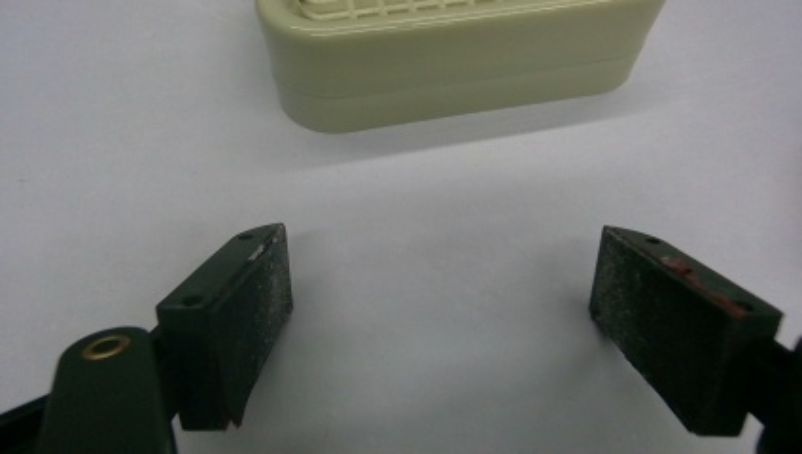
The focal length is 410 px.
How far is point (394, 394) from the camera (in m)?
0.092
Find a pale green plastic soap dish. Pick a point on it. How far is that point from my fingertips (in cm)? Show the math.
Where the fingertips would meet: pixel (438, 250), depth ≈ 11.2 cm
Pale green plastic soap dish: pixel (384, 61), depth ≈ 11.0 cm
Ahead = object depth − fingertip depth = 11.0 − 11.2 = -0.2 cm
Right of the fingertips ≈ -1.5 cm
Down from the fingertips ≈ -5.1 cm
Total distance = √(ahead² + right² + down²) = √((-0.2)² + (-1.5)² + (-5.1)²) = 5.3 cm
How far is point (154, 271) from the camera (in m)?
0.105
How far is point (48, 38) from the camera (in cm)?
14.9
